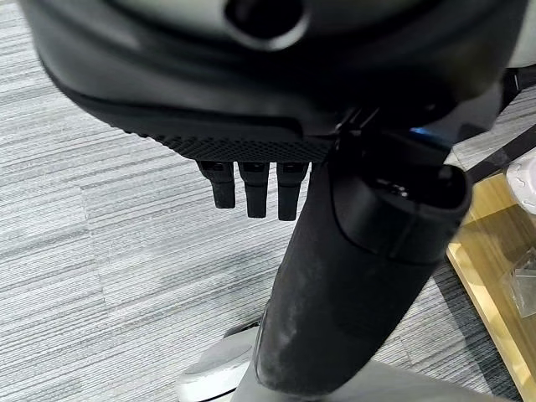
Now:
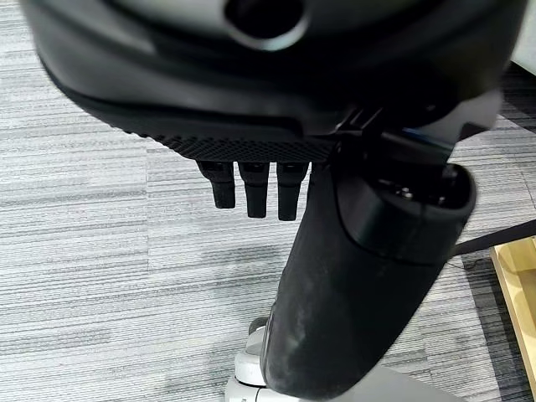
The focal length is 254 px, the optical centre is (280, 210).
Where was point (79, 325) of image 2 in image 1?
[46, 381]
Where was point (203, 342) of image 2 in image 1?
[180, 367]
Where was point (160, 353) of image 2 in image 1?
[136, 388]
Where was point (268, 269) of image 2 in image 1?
[230, 278]
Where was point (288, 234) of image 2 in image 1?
[244, 240]
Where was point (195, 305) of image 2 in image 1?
[163, 332]
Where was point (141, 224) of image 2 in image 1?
[90, 264]
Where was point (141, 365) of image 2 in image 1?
out of view
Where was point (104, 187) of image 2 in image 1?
[42, 234]
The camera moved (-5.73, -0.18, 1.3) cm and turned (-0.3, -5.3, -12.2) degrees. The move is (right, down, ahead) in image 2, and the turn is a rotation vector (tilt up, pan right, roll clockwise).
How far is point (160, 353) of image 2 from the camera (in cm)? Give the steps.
In image 1: (136, 388)
Lens distortion: small
Without the rotation = (136, 388) rotated by (0.3, 5.3, 12.2) degrees = (134, 347)
Disparity in x = 134 - 160 = -26 px
Pixels from centre = 134 - 280 = -146 px
Depth = (focal length * move right - pixels from centre * move ahead) / disparity = (254 * (-5.73) - (-146) * 1.3) / (-26) = (-1455.42 - (-189.8)) / (-26) = -1265.62 / (-26) = 48.7 cm
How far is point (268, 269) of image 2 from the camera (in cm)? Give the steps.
In image 1: (230, 278)
Lens distortion: small
Without the rotation = (230, 278) rotated by (0.3, 5.3, 12.2) degrees = (241, 266)
Disparity in x = 241 - 268 = -27 px
Pixels from centre = 241 - 280 = -39 px
Depth = (focal length * move right - pixels from centre * move ahead) / disparity = (254 * (-5.73) - (-39) * 1.3) / (-27) = (-1455.42 - (-50.7)) / (-27) = -1404.72 / (-27) = 52.0 cm
